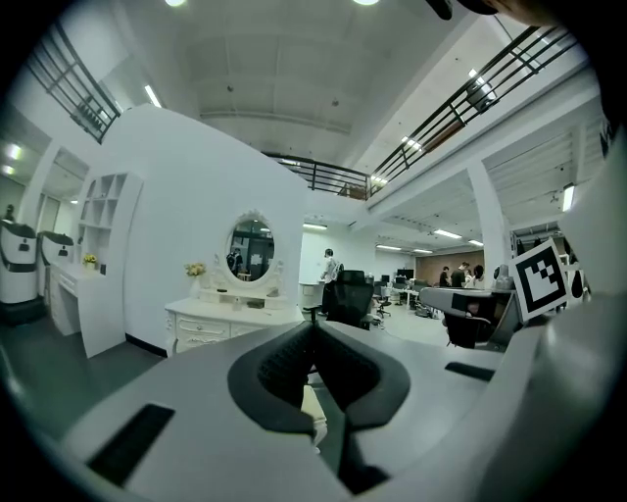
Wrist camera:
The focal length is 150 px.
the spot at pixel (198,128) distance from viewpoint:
1.33 m
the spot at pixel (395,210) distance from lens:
2.85 m
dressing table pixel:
(221,323)
